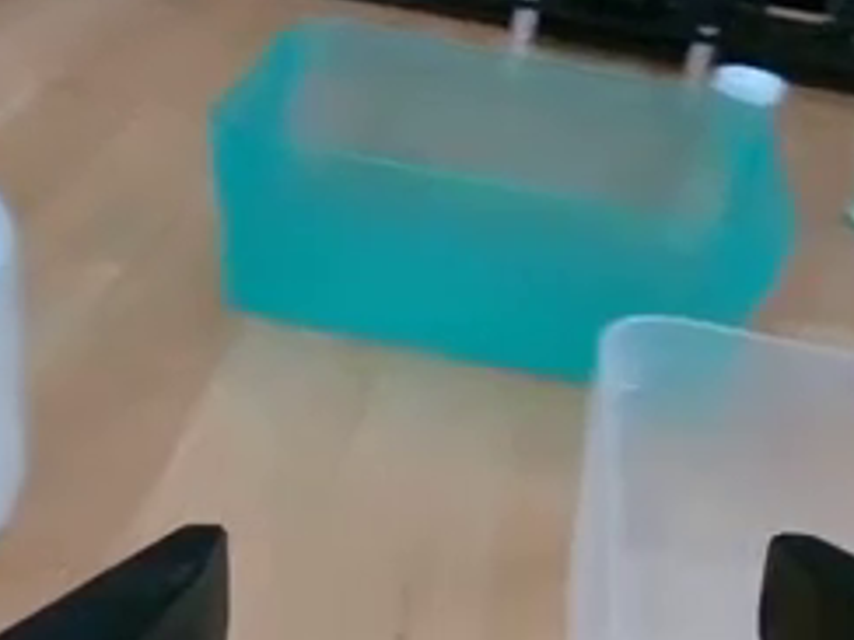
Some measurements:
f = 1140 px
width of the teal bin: 18 cm
